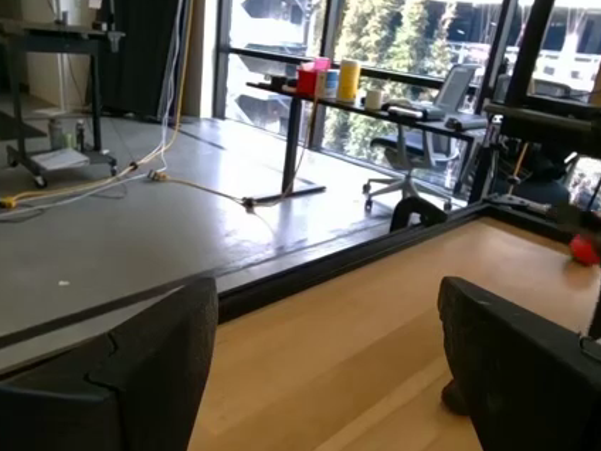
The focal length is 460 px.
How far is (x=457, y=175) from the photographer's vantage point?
3.124 m

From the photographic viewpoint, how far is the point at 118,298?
183.7cm

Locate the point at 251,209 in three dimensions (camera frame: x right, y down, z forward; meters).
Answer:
(-0.309, -0.103, 2.885)

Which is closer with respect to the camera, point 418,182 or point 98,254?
point 98,254

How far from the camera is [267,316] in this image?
43.4 cm

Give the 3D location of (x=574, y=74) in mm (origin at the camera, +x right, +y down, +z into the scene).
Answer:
(1644, -906, 2761)

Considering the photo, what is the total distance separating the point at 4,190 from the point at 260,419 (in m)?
2.908

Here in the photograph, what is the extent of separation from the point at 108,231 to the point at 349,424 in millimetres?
2306

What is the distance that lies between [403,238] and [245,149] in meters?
3.530

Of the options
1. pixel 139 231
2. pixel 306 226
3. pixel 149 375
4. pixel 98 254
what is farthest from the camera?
pixel 306 226

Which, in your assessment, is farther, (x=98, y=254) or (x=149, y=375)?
(x=98, y=254)

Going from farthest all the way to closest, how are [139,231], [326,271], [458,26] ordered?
[458,26] > [139,231] > [326,271]

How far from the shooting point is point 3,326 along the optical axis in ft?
5.251

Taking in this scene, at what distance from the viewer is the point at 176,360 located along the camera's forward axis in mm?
76

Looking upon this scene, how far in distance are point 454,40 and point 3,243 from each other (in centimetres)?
307.4

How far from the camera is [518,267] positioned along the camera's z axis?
24.43 inches

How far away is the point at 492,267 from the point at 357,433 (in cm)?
37.2

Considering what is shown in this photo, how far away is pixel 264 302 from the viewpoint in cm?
45.6

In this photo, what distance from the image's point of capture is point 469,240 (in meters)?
0.695

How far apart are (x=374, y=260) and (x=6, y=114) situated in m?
3.429

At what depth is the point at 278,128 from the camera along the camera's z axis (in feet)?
14.283

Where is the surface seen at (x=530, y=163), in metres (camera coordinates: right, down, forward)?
(1.274, -0.342, 2.557)

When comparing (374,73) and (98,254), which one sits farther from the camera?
(374,73)
